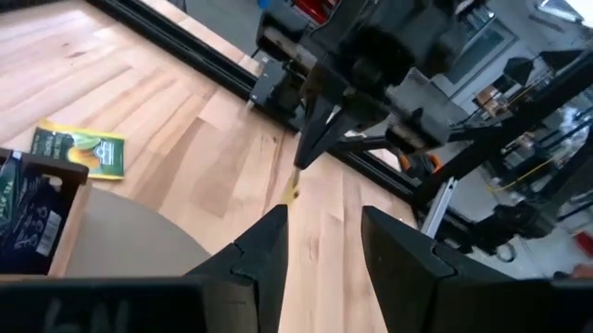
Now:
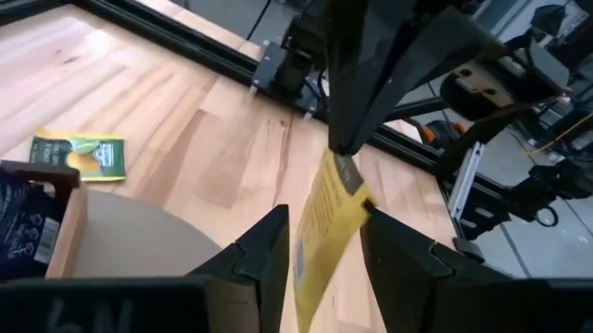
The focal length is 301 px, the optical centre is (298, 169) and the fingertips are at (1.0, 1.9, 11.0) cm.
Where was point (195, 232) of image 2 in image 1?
[187, 239]
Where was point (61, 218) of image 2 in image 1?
[67, 213]
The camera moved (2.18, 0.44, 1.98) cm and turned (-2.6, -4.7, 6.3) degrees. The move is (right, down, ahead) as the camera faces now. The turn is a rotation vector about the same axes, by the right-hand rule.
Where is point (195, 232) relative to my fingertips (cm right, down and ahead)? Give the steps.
Match in image 1: (187, 239)
Lens distortion: small
Without the rotation = (187, 239) rotated by (2.6, 4.7, -6.3) degrees = (222, 233)
Parallax in x = 222 - 195 = 27 px
Pixels from centre = 222 - 298 = -76 px
Depth = (focal length * move right - pixels from centre * move ahead) / parallax = (301 * 2.18 - (-76) * 1.98) / 27 = (656.18 - (-150.48)) / 27 = 806.66 / 27 = 29.9 cm
Right of the camera ≈ -10.4 cm
Down from the camera ≈ 6.3 cm
From the fingertips = (right, down, depth) - fingertips = (-10.4, 6.3, 29.9) - (1.0, 1.9, 11.0) = (-11.4, 4.4, 18.9) cm
Is that point where the fingertips would close? no
